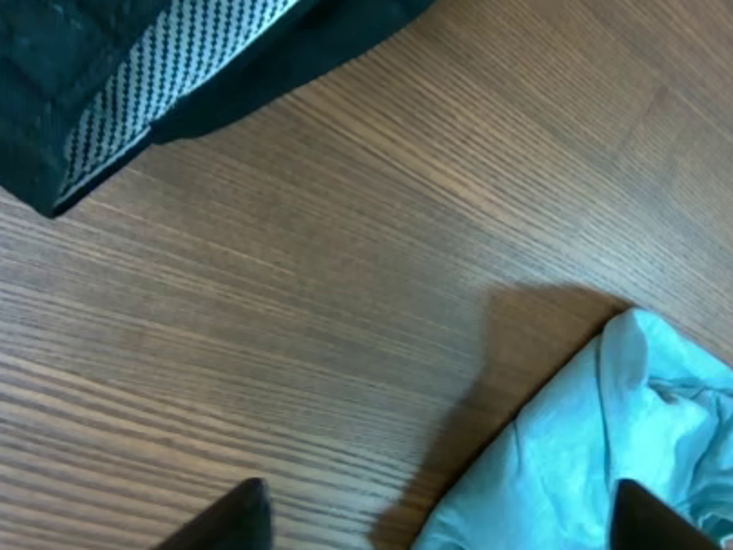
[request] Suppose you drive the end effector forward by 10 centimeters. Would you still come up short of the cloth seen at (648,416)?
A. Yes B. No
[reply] A
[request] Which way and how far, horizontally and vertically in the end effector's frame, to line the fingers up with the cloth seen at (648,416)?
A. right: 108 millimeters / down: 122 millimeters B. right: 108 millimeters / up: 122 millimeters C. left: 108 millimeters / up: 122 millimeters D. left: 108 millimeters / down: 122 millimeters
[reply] A
